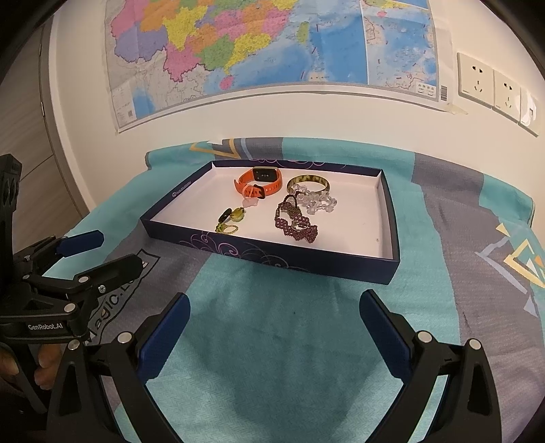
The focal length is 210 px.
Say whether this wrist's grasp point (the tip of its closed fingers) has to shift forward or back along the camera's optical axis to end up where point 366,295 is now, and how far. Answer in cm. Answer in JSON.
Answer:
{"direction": "back", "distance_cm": 2.8}

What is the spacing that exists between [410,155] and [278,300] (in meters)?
0.338

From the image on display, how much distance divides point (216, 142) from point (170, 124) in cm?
17.0

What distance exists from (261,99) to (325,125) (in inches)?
5.32

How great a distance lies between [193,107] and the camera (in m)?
0.402

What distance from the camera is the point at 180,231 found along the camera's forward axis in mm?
213

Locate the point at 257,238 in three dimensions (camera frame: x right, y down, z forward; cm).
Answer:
(-1.8, 0.3, 22.9)

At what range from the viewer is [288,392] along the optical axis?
11.0 centimetres

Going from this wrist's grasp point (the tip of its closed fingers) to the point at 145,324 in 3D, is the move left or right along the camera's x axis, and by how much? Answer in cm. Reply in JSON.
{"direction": "left", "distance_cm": 5.7}

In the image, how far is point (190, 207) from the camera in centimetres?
29.4

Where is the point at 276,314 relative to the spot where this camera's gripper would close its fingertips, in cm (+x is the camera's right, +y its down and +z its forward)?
(0.1, 2.6, 2.9)

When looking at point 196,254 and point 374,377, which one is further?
point 196,254

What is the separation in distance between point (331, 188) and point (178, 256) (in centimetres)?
22.4

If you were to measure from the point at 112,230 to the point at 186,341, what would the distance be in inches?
10.45

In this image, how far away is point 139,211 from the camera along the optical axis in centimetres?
31.7

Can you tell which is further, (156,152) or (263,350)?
(156,152)

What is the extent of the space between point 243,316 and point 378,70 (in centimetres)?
40.6

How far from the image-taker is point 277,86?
320 millimetres

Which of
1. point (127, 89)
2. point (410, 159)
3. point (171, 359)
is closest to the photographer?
point (171, 359)

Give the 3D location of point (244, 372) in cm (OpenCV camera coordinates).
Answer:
(-2.1, 9.6, 12.3)

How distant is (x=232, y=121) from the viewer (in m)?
0.400

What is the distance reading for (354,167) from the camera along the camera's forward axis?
0.929 ft

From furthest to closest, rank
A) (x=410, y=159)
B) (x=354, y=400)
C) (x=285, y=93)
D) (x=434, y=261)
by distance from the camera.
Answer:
(x=285, y=93) → (x=410, y=159) → (x=434, y=261) → (x=354, y=400)

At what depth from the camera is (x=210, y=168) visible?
1.180ft

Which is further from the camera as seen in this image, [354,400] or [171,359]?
[171,359]

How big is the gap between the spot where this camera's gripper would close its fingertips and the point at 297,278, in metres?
0.057

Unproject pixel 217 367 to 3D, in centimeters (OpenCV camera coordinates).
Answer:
(-4.1, 9.6, 12.7)
